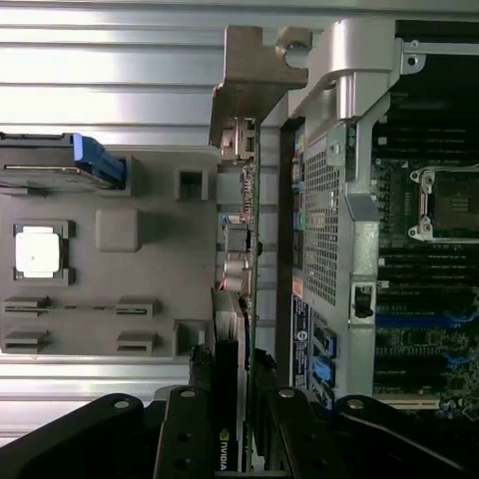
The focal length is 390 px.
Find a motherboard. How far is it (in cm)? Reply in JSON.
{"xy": [453, 180], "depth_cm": 38.4}
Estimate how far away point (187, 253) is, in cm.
39.8
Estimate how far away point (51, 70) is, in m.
0.392
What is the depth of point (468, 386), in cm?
39.8
